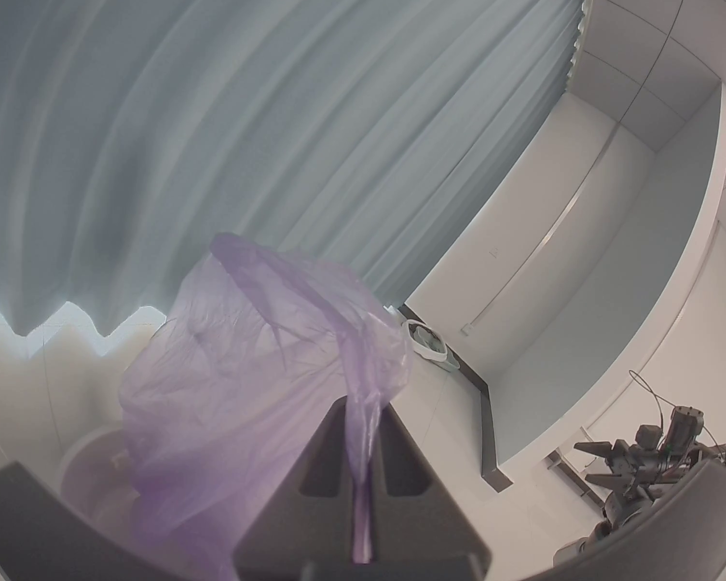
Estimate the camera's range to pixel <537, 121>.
It's about 147.6 cm away.

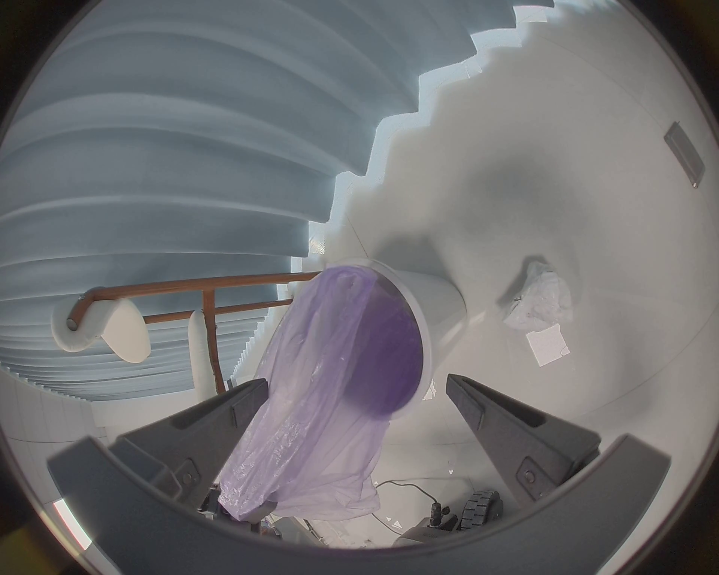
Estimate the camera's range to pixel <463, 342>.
It's about 36.8 cm away.

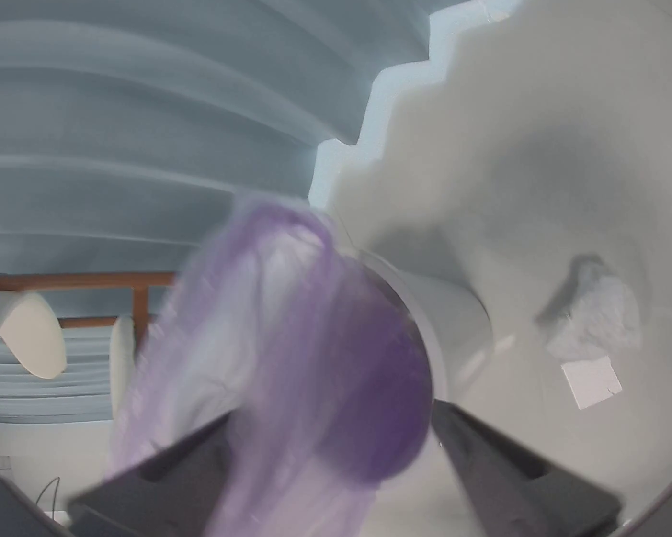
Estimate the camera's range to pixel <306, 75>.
It's about 36.6 cm away.

